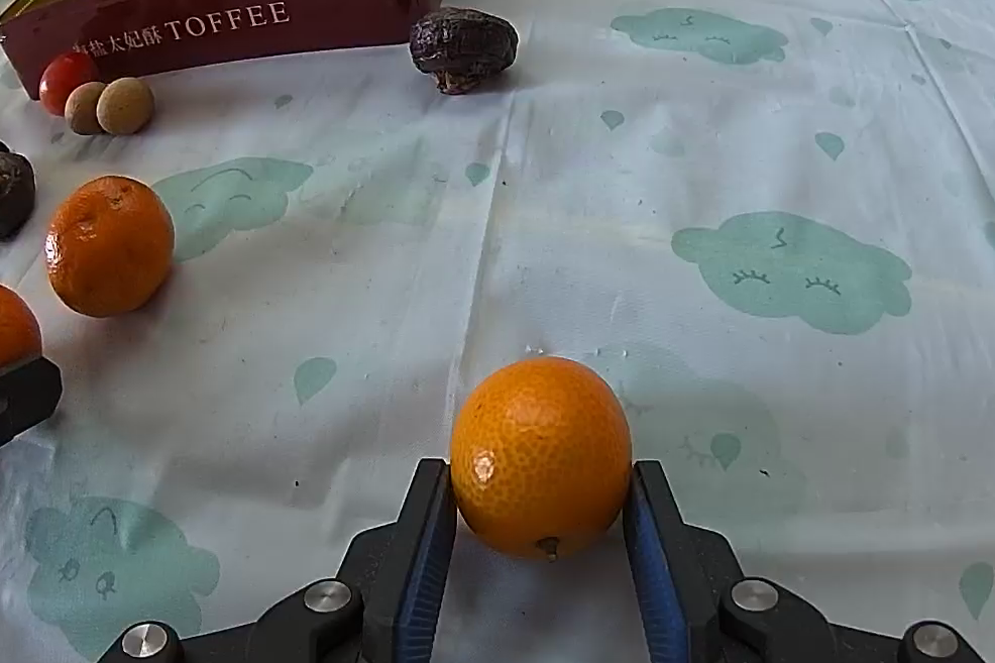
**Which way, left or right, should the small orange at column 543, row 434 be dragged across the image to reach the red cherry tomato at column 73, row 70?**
Left

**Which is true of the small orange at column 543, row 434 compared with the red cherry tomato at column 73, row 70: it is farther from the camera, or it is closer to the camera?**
Closer

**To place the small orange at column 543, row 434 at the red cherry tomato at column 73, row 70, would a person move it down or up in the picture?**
Up

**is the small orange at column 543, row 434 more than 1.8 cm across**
Yes

